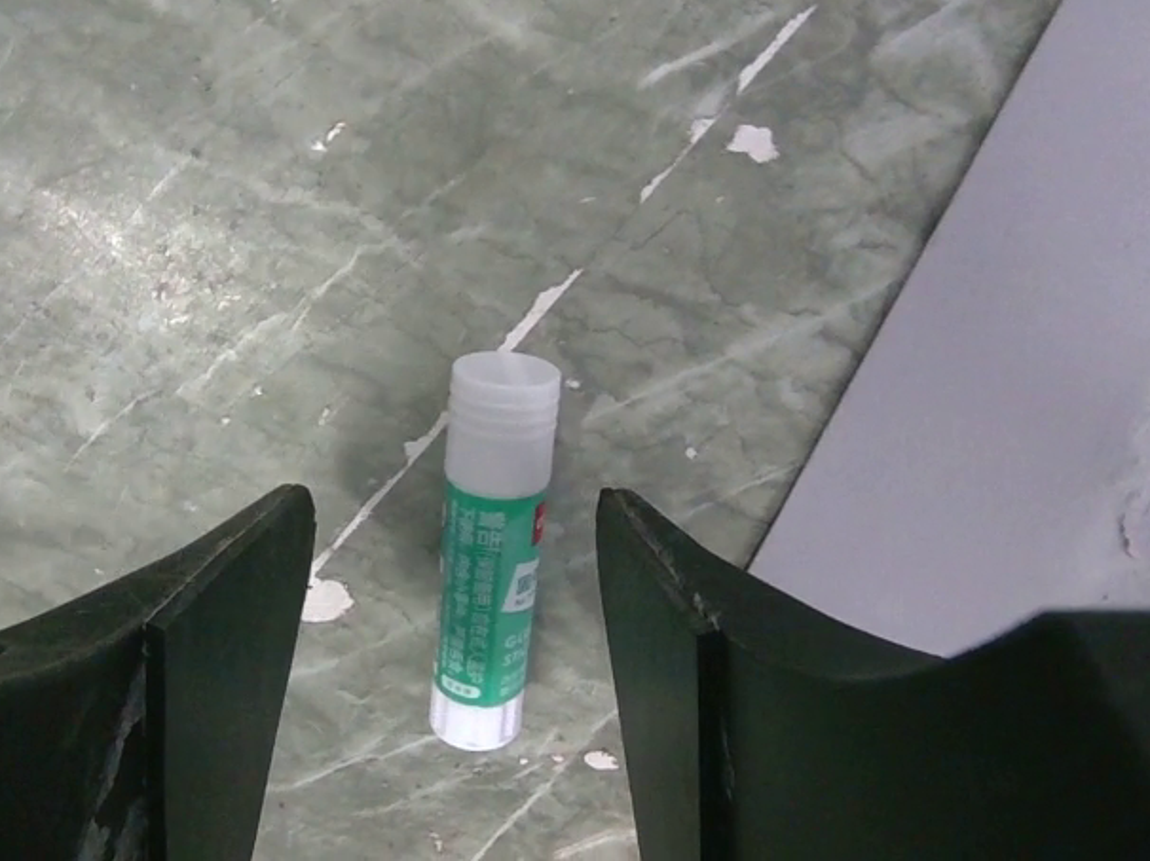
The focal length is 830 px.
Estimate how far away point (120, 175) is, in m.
0.14
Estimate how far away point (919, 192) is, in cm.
15.0
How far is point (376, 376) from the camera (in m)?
0.16
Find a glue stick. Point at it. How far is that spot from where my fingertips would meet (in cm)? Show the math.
Where the fingertips would meet: pixel (453, 505), depth ≈ 14.9 cm
Glue stick: pixel (507, 382), depth ≈ 14.5 cm
Forward = object depth - fingertip depth = 14.5 - 14.9 = -0.4 cm
Right of the fingertips ≈ 1.0 cm
Down from the fingertips ≈ -2.2 cm
Straight-line distance = √(forward² + right² + down²) = √((-0.4)² + 1.0² + (-2.2)²) = 2.4 cm
